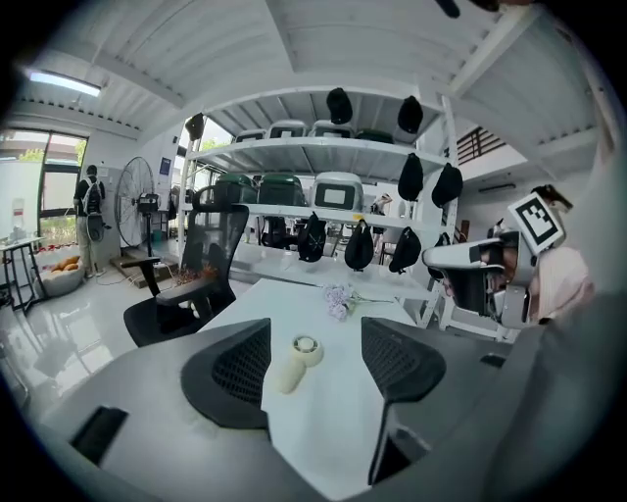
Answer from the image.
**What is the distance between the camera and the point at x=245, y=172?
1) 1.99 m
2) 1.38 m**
2)

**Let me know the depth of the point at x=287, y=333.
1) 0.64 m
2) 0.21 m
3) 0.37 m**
3)

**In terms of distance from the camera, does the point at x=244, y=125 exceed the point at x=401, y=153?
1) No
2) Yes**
2)

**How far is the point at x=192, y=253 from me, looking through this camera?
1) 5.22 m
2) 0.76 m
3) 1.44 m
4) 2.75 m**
2)

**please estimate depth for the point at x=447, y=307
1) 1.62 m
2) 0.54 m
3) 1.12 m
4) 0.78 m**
4)

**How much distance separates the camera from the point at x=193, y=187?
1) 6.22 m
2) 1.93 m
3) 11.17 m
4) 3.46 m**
4)

